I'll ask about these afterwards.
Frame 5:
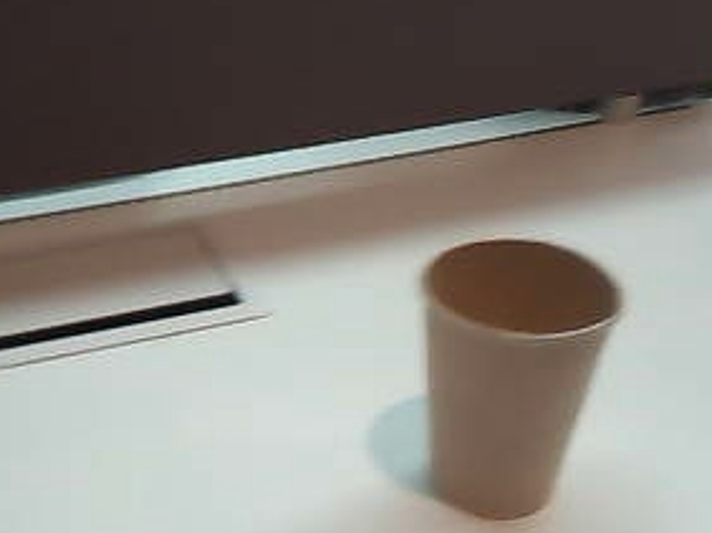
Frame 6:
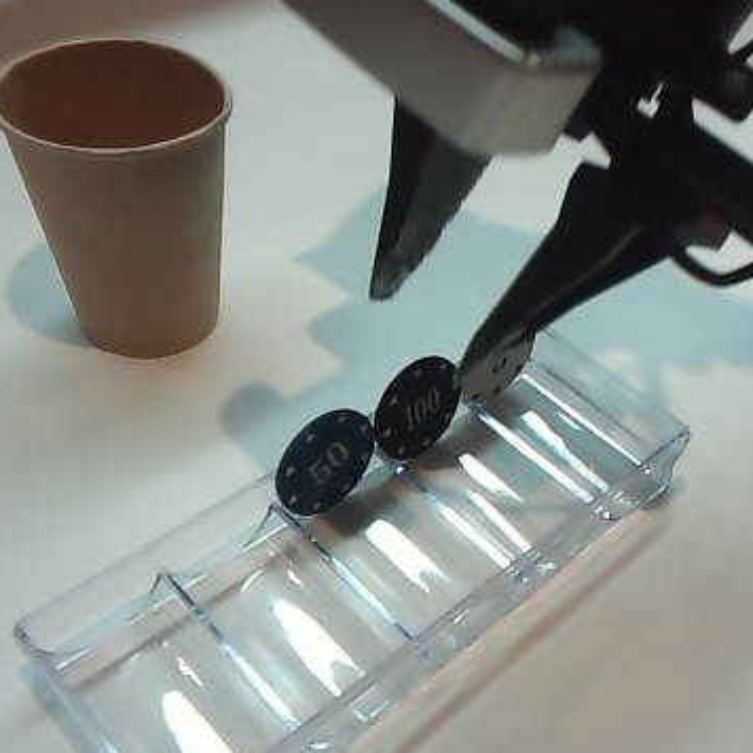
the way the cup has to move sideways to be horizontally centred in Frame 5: left.
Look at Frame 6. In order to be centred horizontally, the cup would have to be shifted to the right.
